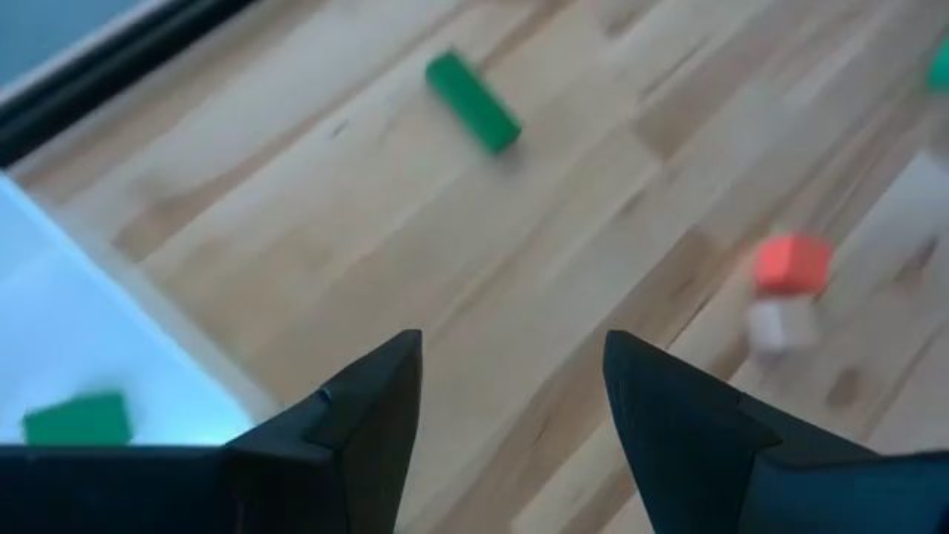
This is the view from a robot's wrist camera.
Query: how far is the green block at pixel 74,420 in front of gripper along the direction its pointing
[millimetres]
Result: 105 millimetres
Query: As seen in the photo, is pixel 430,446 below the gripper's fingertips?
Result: yes
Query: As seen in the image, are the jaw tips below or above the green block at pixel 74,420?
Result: above
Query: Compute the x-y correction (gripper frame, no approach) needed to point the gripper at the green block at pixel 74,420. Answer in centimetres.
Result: 21.6 centimetres left / 9.9 centimetres down
